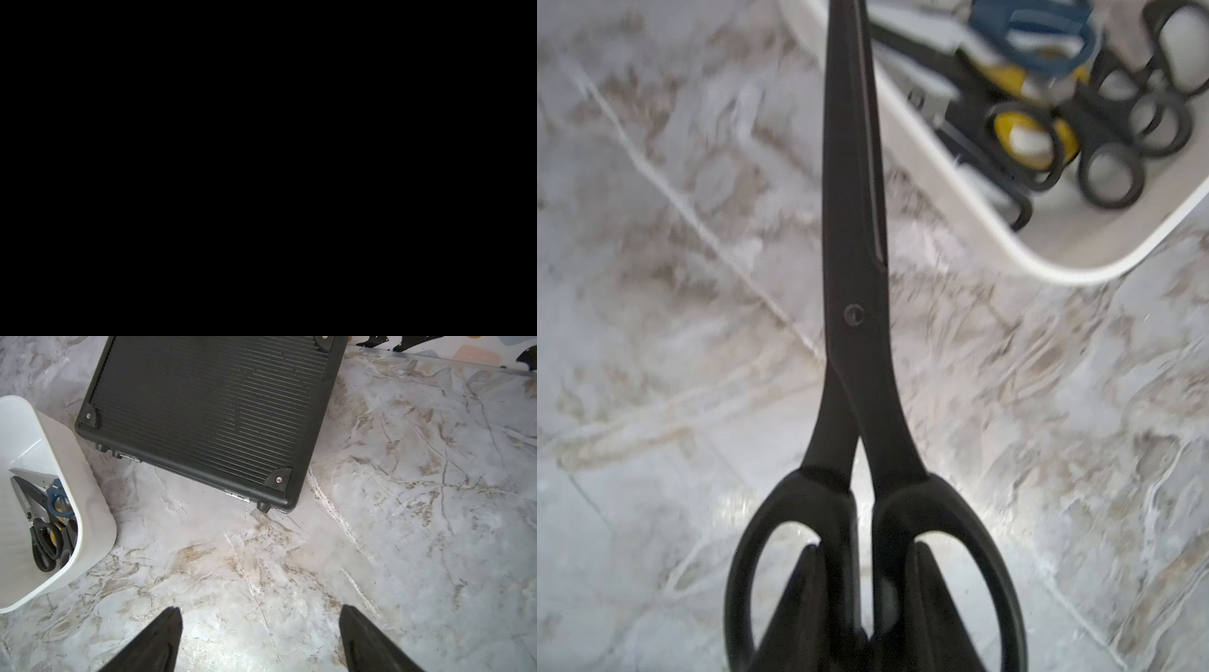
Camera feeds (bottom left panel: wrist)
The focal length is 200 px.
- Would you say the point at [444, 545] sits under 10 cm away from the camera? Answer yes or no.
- No
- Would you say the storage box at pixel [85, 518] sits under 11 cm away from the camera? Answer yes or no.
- No
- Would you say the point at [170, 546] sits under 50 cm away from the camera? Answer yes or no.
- Yes
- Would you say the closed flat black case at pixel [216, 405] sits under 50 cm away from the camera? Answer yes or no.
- Yes
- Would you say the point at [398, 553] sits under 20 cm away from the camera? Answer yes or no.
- No
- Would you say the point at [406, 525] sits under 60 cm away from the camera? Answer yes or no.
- Yes
